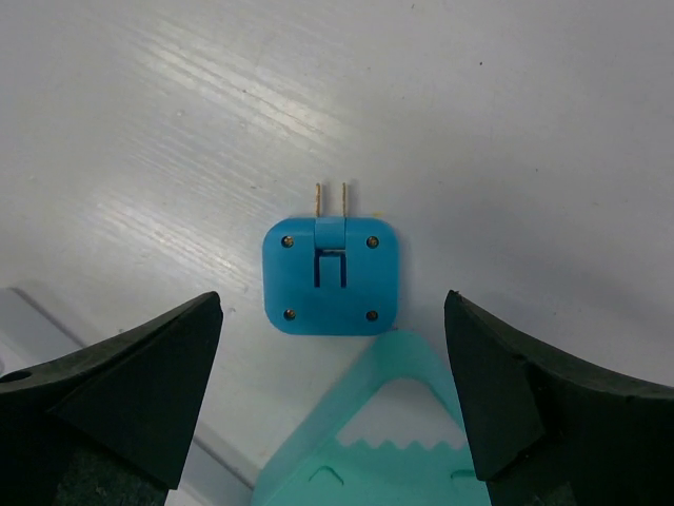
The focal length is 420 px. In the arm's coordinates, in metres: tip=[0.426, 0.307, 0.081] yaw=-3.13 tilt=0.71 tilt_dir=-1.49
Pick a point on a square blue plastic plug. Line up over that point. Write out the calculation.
Square blue plastic plug: at (329, 266)
Going straight down, the gripper lands at: (341, 275)
Gap right in the image: about -0.006 m
Gap up in the image: about 0.004 m
Image right, in the arm's axes = (cos(yaw), sin(yaw)) = (cos(-3.13), sin(-3.13)) = (-1.000, -0.012)
Image up, in the arm's axes = (-sin(yaw), cos(yaw)) = (0.012, -1.000)
Move = gap right * image right + gap up * image up = -0.006 * (-1.000, -0.012) + 0.004 * (0.012, -1.000) = (0.006, -0.004) m
Goal = tip + move = (0.426, 0.307) + (0.006, -0.004) = (0.432, 0.303) m
Distance to move = sqrt(0.006^2 + (-0.004)^2) = 0.007 m
Lined up before the move (within 0.02 m)? 0.007 < 0.02, so yes
